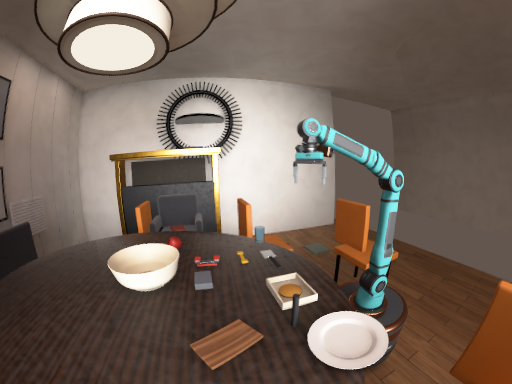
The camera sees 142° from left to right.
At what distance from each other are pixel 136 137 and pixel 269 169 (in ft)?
8.247

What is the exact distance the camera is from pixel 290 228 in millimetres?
4107

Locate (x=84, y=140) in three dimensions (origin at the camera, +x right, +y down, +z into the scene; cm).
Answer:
(-317.9, -95.5, 282.5)

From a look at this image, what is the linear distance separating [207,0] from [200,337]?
1.319 meters

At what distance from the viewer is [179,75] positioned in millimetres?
3080

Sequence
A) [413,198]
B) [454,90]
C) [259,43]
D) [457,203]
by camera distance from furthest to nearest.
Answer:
1. [413,198]
2. [457,203]
3. [454,90]
4. [259,43]

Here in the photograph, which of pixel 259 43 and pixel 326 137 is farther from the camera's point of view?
pixel 259 43

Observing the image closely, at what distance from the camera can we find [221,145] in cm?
337.0

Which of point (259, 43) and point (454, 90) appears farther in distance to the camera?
point (454, 90)

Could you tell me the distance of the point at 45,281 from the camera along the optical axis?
61.8cm

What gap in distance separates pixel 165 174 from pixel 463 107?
6.446 m

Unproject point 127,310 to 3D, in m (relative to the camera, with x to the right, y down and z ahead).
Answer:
(-0.504, 0.465, 0.608)

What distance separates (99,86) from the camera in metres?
2.716

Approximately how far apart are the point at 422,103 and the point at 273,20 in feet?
15.331

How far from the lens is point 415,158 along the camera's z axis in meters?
4.453

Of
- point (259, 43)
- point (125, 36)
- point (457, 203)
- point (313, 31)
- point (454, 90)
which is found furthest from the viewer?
point (457, 203)

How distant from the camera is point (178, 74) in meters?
3.033

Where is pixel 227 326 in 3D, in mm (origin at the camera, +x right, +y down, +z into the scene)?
(-94, 444, 579)

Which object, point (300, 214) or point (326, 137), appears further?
point (300, 214)

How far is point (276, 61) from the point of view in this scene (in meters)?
2.828

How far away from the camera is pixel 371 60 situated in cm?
243.8

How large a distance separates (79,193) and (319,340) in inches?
166.16

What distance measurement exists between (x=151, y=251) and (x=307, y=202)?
11.618 ft
